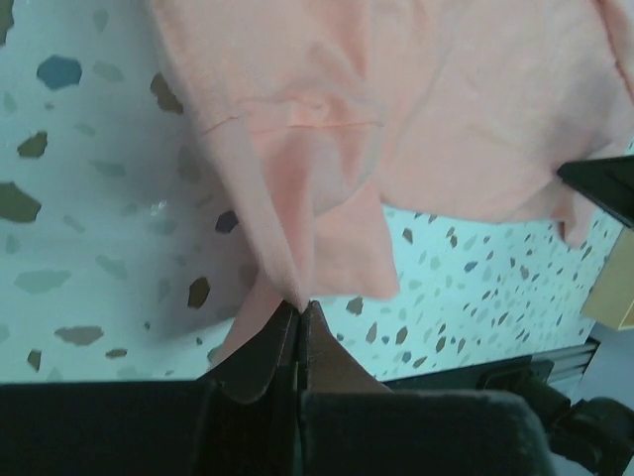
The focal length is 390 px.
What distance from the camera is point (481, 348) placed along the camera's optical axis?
18.02 inches

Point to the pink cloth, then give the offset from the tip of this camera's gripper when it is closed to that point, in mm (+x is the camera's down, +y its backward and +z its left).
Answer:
(317, 148), offset (-75, -63, -5)

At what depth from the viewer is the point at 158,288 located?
20.8 centimetres

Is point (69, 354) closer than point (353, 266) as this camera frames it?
Yes

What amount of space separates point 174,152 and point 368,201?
124 mm

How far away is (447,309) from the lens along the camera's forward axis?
381 mm

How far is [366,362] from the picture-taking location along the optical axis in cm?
33.9

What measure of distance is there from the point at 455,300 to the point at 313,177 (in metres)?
0.239

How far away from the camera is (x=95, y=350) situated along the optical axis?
20.2 cm

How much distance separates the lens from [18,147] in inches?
6.04

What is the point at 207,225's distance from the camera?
0.690ft

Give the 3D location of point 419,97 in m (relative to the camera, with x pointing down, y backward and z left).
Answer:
(-0.094, -0.253, -0.063)

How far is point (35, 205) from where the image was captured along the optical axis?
164mm

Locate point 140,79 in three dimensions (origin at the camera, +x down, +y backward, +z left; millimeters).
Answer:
(-70, -167, 80)

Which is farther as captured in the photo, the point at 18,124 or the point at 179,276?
the point at 179,276

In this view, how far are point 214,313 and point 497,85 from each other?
0.266m

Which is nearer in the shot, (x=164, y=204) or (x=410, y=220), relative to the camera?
(x=164, y=204)

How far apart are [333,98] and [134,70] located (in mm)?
99
